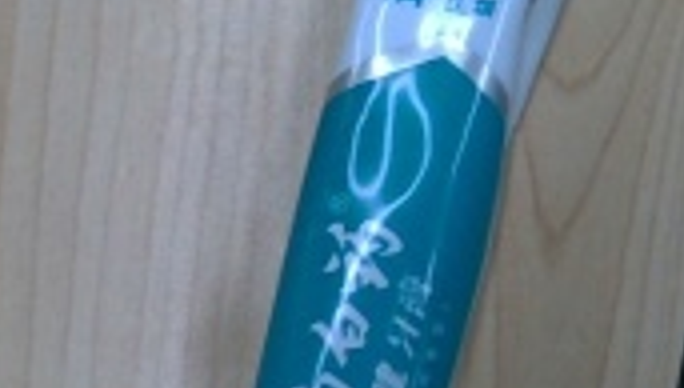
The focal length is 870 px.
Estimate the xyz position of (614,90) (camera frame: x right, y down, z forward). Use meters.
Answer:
(0.049, -0.019, 0.172)

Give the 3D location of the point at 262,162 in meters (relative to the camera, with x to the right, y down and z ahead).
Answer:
(-0.016, -0.006, 0.172)

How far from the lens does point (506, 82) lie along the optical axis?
0.511 feet

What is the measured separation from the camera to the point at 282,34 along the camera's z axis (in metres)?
0.17

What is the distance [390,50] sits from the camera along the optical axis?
0.15 meters

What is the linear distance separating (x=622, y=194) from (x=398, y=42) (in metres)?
0.05

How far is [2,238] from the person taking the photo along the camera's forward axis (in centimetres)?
17.3

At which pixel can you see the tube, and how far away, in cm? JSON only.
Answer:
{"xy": [374, 342], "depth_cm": 14.4}

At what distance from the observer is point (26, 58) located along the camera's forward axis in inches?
6.94

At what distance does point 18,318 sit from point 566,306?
108 millimetres

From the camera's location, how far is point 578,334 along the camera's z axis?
167 mm

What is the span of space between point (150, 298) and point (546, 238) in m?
0.08

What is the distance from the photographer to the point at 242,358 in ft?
0.55

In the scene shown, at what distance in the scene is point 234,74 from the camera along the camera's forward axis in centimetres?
17.4
